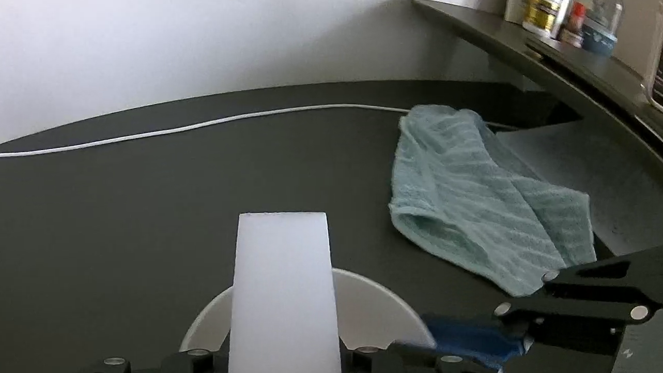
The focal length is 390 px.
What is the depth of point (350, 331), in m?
0.205
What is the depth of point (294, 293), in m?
0.105
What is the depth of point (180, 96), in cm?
40.8
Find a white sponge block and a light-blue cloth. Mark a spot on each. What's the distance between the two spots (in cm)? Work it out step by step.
White sponge block: at (285, 367), depth ≈ 9.4 cm
Light-blue cloth: at (466, 200), depth ≈ 31.5 cm
Offset across the image ≈ 17.5 cm
Depth offset = 31.5 - 9.4 = 22.1 cm
Straight-line distance = √(offset across the image² + depth offset²) = √(17.5² + 22.1²) = 28.2 cm
